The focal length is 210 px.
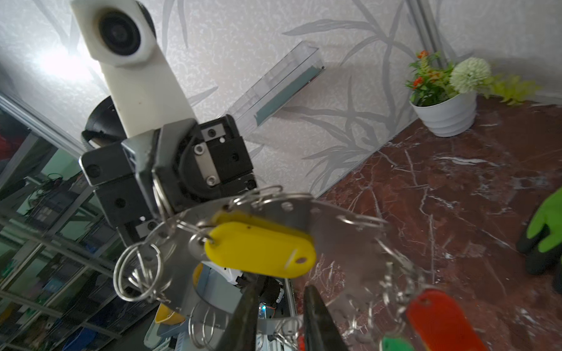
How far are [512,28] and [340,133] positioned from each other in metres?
0.443

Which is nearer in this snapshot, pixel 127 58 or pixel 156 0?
pixel 127 58

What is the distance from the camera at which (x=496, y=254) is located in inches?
14.21

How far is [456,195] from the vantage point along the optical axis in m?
0.460

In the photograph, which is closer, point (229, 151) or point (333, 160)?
point (229, 151)

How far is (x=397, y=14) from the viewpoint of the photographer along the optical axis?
61.8 centimetres

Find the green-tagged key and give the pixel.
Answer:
[395, 347]

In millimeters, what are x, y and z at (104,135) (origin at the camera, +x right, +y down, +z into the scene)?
(-164, -35, 192)

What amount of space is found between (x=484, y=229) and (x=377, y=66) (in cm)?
50.8

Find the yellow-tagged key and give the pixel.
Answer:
(261, 250)

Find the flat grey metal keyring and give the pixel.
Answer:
[336, 231]

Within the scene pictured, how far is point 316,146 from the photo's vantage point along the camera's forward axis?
2.543 feet

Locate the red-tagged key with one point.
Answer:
(443, 325)

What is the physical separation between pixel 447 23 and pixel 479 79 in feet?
0.823

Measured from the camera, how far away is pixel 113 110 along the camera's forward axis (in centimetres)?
19.3

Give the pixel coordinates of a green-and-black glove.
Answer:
(559, 224)

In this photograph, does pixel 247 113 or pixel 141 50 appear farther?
pixel 247 113

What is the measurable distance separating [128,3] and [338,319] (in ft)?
0.665

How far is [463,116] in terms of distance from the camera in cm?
51.4

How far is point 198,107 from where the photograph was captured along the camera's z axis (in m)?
0.660

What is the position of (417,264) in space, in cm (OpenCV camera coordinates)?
(27.1, 16.5, 42.6)

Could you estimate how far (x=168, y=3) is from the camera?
0.537 metres
